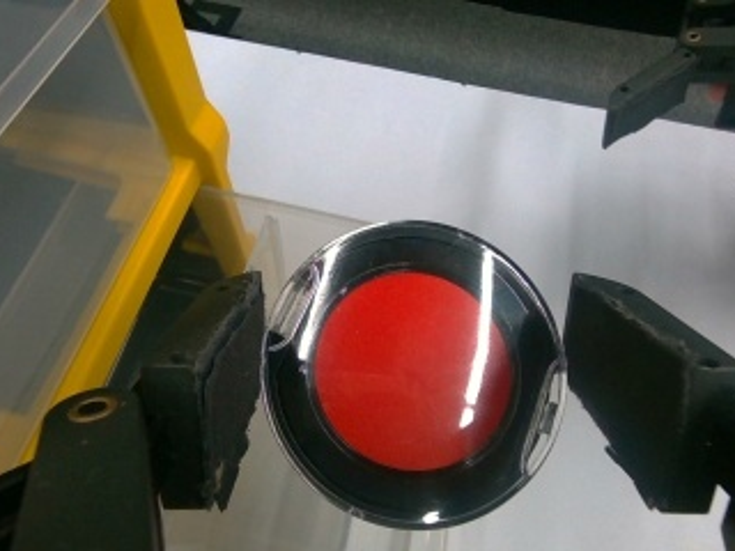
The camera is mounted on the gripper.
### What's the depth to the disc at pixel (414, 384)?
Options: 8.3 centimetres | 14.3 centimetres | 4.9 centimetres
8.3 centimetres

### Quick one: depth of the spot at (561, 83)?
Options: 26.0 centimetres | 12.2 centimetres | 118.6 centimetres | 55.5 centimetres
118.6 centimetres

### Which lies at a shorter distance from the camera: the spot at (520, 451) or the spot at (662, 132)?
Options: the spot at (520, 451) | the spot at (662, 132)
the spot at (520, 451)

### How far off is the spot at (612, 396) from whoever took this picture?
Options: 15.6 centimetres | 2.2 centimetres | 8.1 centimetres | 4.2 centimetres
8.1 centimetres

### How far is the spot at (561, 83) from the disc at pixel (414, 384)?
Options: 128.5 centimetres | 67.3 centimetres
128.5 centimetres

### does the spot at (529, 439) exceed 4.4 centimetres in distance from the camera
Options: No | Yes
Yes

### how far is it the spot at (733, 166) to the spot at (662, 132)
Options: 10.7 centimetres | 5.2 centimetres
5.2 centimetres

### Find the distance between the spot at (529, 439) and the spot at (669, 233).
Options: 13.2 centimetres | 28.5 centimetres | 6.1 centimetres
28.5 centimetres

